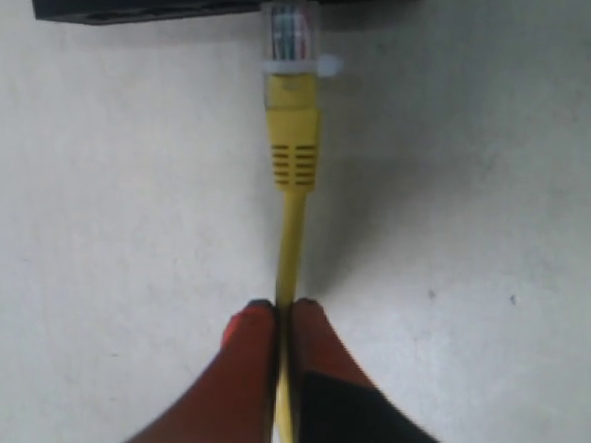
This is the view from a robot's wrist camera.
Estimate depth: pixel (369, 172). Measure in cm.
12.7 centimetres.

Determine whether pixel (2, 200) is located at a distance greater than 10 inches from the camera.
No.

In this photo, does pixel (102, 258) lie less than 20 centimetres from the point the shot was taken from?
Yes.

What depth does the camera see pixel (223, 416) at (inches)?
2.8 inches.

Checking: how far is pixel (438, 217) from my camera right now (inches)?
5.0 inches.

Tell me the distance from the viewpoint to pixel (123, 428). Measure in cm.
16.7 centimetres.

